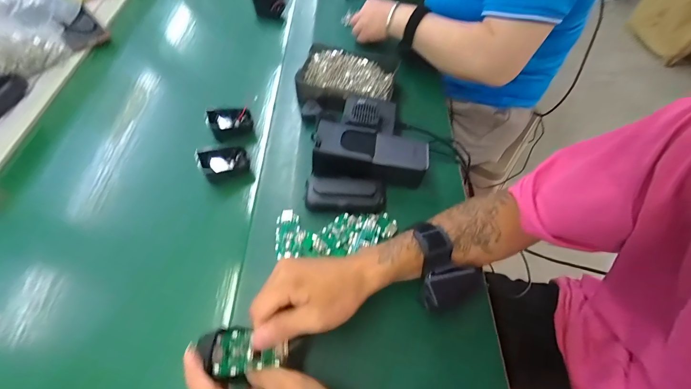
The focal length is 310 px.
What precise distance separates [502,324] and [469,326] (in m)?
0.166

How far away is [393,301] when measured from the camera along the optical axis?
357 mm

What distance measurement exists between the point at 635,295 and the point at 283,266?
0.362 m

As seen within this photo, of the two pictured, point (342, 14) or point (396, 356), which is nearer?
point (396, 356)

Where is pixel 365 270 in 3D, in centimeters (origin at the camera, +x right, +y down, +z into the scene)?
(2.0, 7.4, 30.7)

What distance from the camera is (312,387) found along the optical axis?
26.6 cm

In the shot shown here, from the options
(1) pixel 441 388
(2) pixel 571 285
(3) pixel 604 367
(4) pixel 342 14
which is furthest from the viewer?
(4) pixel 342 14

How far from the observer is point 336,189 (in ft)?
1.366

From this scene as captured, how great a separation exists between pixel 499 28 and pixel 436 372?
484 mm

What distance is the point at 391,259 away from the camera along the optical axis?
1.045ft

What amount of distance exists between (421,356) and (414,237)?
0.126 m

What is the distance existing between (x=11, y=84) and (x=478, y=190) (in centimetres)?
98.5

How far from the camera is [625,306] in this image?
0.354 metres

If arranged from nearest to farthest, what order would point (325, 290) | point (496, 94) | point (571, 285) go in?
point (325, 290)
point (571, 285)
point (496, 94)

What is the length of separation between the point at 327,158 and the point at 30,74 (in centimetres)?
60.8

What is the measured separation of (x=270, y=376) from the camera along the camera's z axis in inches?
10.58

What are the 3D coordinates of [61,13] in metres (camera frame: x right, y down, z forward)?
(-0.515, -0.328, 0.569)

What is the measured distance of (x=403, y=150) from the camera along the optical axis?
43.2 cm

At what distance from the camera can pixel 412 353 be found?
1.098 feet

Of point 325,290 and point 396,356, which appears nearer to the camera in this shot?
point 325,290

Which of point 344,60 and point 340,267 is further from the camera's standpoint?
point 344,60

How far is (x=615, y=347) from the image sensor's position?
0.383 metres

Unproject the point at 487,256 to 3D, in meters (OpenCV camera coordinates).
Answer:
(0.162, 0.070, 0.357)
